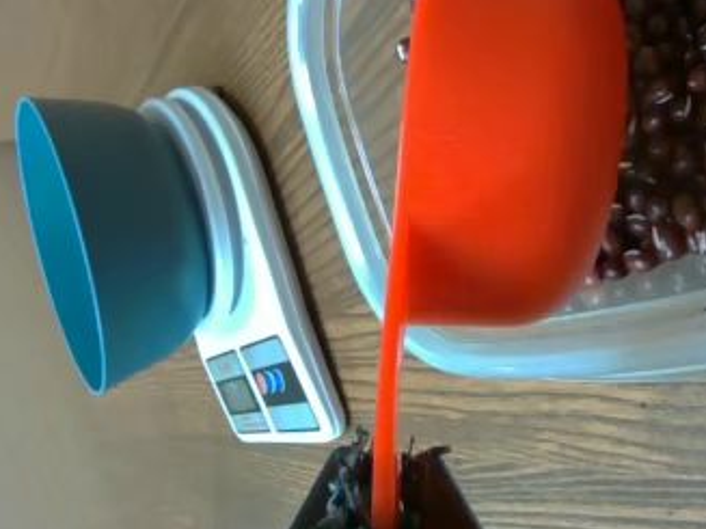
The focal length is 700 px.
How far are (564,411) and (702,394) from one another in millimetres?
56

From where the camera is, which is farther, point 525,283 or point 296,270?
point 296,270

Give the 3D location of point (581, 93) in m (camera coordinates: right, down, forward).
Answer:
(0.031, -0.023, 0.092)

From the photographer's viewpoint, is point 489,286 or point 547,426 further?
point 547,426

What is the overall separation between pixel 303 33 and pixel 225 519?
1.751ft

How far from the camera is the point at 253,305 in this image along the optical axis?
1.287 ft

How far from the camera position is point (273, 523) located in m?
0.517

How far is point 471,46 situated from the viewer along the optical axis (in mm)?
92

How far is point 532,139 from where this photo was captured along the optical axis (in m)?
0.091

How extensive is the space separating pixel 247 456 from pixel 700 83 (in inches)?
18.15

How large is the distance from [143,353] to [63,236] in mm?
137

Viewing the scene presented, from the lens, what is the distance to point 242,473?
55.1 centimetres

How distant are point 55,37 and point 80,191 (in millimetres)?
580

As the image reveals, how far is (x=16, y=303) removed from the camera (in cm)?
113.8

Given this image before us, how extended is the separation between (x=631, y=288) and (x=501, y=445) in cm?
13.0

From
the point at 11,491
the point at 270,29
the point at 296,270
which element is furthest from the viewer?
the point at 11,491

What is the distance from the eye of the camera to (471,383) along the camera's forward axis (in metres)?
0.277

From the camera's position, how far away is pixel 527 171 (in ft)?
0.301

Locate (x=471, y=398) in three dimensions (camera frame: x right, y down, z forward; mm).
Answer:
(48, 53, 279)

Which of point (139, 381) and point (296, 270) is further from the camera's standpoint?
point (139, 381)

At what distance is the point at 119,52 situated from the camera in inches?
23.31

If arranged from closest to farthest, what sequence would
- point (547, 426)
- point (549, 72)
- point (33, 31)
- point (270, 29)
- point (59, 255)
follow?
point (549, 72) < point (547, 426) < point (270, 29) < point (59, 255) < point (33, 31)

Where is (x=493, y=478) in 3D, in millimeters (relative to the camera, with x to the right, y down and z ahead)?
(56, 84, 278)
